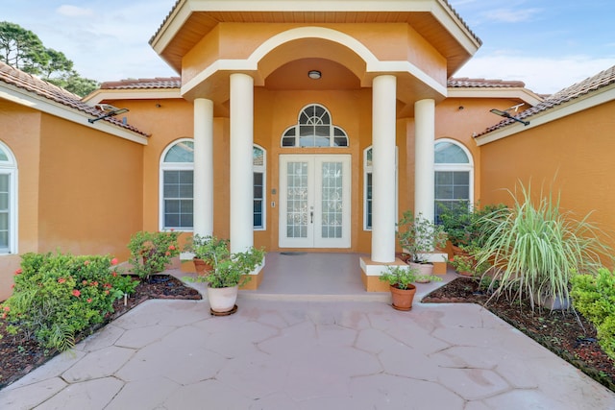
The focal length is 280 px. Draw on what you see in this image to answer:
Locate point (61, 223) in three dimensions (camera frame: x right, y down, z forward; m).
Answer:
(-4.46, 0.33, 5.11)

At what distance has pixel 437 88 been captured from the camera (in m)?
5.41

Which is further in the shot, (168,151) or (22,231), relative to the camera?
(168,151)

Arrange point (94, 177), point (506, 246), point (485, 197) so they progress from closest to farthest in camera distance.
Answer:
point (506, 246), point (94, 177), point (485, 197)

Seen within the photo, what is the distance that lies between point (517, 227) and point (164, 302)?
5.49 metres

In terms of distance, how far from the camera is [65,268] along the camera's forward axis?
3324mm

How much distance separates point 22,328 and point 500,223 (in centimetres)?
679

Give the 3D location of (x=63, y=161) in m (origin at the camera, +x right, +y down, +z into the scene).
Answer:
(-4.47, -0.79, 5.18)

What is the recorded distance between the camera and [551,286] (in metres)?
3.87

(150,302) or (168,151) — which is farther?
(168,151)

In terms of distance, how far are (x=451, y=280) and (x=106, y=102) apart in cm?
939

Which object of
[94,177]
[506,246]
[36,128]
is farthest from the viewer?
[94,177]

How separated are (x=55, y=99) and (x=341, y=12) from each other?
501 cm

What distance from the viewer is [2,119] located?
4473 mm

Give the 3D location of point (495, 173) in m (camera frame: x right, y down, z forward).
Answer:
(4.46, -0.75, 6.70)

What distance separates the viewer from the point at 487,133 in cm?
674

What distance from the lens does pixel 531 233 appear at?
3.93 meters

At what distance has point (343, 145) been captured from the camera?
7969 millimetres

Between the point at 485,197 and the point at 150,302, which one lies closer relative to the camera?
the point at 150,302

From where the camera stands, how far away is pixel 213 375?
2676mm

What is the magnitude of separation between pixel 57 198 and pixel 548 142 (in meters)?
8.90

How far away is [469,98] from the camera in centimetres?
723

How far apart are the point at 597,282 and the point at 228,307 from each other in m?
4.15
